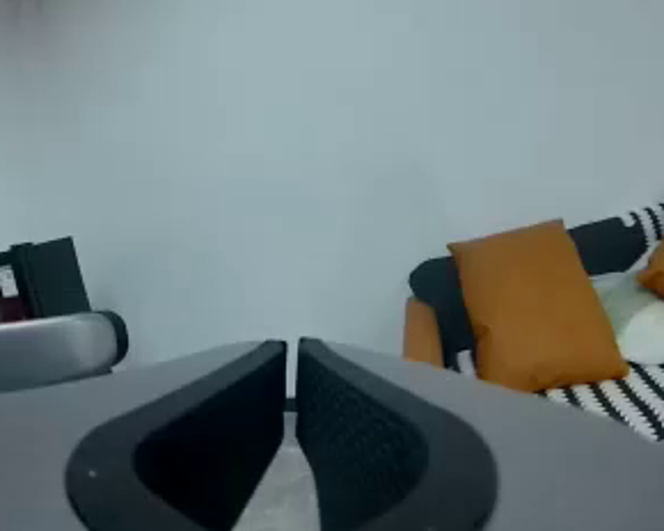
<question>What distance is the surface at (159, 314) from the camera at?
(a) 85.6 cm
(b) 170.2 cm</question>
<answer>b</answer>
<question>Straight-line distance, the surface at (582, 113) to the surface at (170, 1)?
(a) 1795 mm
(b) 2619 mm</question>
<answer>a</answer>
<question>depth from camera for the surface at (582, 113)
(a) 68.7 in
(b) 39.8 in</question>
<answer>b</answer>
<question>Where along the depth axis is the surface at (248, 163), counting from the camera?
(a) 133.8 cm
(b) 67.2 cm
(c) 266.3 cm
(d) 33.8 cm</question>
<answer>a</answer>
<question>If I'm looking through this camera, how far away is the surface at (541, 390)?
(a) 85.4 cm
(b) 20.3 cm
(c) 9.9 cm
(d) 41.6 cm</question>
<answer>a</answer>
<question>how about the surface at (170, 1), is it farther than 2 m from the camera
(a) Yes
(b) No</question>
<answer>b</answer>
